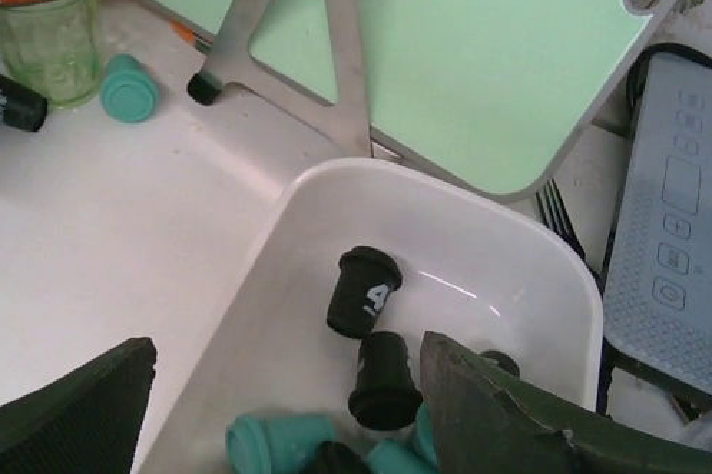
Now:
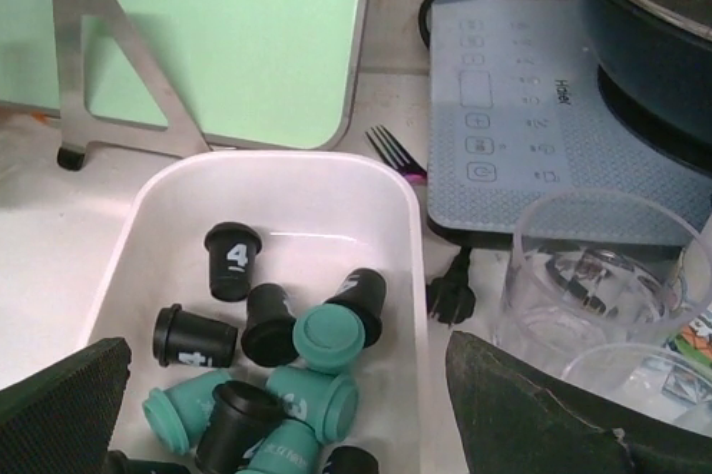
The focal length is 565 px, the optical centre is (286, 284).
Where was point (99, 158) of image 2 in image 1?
[233, 99]
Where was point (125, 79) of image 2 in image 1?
[310, 34]
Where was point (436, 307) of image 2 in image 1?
hidden
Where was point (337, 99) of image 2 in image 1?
[545, 153]
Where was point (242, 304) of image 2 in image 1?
[356, 343]
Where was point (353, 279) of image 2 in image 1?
hidden
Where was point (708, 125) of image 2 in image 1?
out of view
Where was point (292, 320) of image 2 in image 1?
[416, 392]
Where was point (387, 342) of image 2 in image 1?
hidden
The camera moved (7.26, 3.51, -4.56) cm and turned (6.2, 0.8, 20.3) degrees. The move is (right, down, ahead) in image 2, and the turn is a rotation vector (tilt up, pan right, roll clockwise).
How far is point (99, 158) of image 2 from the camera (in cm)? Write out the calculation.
Same point in image 1: (233, 99)
Lens distortion: small
Without the rotation = (233, 99) rotated by (-6.2, -0.8, -20.3) degrees = (178, 193)
Shift in x = 178 - 99 = 79 px
Pixels from centre = 178 - 286 = -108 px
Depth = (focal length * move right - pixels from centre * move ahead) / shift = (565 * 7.26 - (-108) * (-4.56)) / 79 = (4101.9 - 492.48) / 79 = 3609.42 / 79 = 45.7 cm
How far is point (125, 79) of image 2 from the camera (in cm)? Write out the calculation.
Same point in image 1: (310, 34)
Lens distortion: small
Without the rotation = (310, 34) rotated by (-6.2, -0.8, -20.3) degrees = (227, 111)
Shift in x = 227 - 125 = 102 px
Pixels from centre = 227 - 286 = -59 px
Depth = (focal length * move right - pixels from centre * move ahead) / shift = (565 * 7.26 - (-59) * (-4.56)) / 102 = (4101.9 - 269.04) / 102 = 3832.86 / 102 = 37.6 cm
